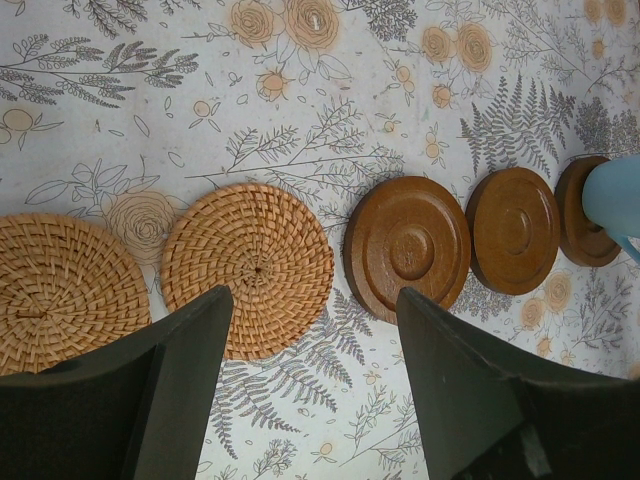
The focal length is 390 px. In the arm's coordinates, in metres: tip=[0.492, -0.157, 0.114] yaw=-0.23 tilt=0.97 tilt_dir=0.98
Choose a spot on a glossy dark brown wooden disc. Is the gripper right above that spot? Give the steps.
Glossy dark brown wooden disc: at (407, 239)
Where the gripper would land: (244, 276)
Gap right in the picture ≈ 0.120 m
Gap up in the picture ≈ 0.023 m
Picture right, in the arm's axes = (cos(yaw), sin(yaw)) = (cos(-0.23), sin(-0.23)) = (0.974, -0.228)
Picture up, in the arm's axes = (-sin(yaw), cos(yaw)) = (0.228, 0.974)
Move = gap right × picture right + gap up × picture up = 0.120 × (0.974, -0.228) + 0.023 × (0.228, 0.974) = (0.122, -0.005) m
Goal = tip + move = (0.492, -0.157) + (0.122, -0.005) = (0.614, -0.162) m
Distance to move = √(0.122² + (-0.005)²) = 0.122 m
Lined up (within 0.02 m)? 0.122 ≥ 0.02, so no
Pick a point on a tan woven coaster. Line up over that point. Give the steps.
Tan woven coaster: at (250, 237)
Where the gripper would land: (244, 276)
Gap right in the picture ≈ 0.004 m
Gap up in the picture ≈ 0.023 m
Picture right, in the arm's axes = (cos(yaw), sin(yaw)) = (cos(-0.23), sin(-0.23)) = (0.974, -0.228)
Picture up, in the arm's axes = (-sin(yaw), cos(yaw)) = (0.228, 0.974)
Move = gap right × picture right + gap up × picture up = 0.004 × (0.974, -0.228) + 0.023 × (0.228, 0.974) = (0.009, 0.021) m
Goal = tip + move = (0.492, -0.157) + (0.009, 0.021) = (0.501, -0.136) m
Distance to move = √(0.009² + 0.021²) = 0.023 m
Lined up to begin with (within 0.02 m)? 0.023 ≥ 0.02, so no
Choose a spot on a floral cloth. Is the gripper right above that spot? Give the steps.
Floral cloth: at (141, 105)
Where the gripper would land: (244, 276)
Gap right in the picture ≈ -0.057 m
Gap up in the picture ≈ 0.094 m
Picture right, in the arm's axes = (cos(yaw), sin(yaw)) = (cos(-0.23), sin(-0.23)) = (0.974, -0.228)
Picture up, in the arm's axes = (-sin(yaw), cos(yaw)) = (0.228, 0.974)
Move = gap right × picture right + gap up × picture up = -0.057 × (0.974, -0.228) + 0.094 × (0.228, 0.974) = (-0.034, 0.105) m
Goal = tip + move = (0.492, -0.157) + (-0.034, 0.105) = (0.458, -0.052) m
Distance to move = √((-0.034)² + 0.105²) = 0.110 m
Lined up (within 0.02 m)? 0.110 ≥ 0.02, so no
